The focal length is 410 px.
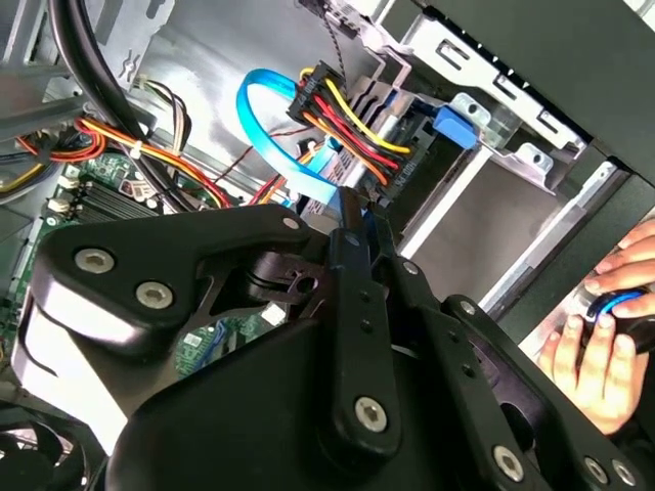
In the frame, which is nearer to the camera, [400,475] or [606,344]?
[400,475]

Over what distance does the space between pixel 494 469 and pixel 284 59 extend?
283 mm

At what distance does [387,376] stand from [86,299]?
5.2cm

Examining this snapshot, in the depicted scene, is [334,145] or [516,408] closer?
[516,408]

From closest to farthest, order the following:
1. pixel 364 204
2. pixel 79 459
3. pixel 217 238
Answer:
pixel 217 238
pixel 364 204
pixel 79 459

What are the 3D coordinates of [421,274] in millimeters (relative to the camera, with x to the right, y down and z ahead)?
(30, 10, 127)

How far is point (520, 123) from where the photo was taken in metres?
0.159

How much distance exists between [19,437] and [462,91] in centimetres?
39.2

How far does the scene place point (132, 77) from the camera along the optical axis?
0.749 feet

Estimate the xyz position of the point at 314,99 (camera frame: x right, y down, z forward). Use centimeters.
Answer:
(-0.5, -5.6, 15.8)

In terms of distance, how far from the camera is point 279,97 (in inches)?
11.62

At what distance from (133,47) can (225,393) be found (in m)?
0.227

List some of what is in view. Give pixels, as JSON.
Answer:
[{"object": "blue flat cable", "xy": [254, 133]}]

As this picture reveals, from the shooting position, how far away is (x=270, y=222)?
0.109 meters

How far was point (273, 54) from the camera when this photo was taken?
0.284 m

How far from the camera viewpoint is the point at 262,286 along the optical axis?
110 mm

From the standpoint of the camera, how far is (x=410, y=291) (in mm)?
114

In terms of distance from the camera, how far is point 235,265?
10.1 centimetres
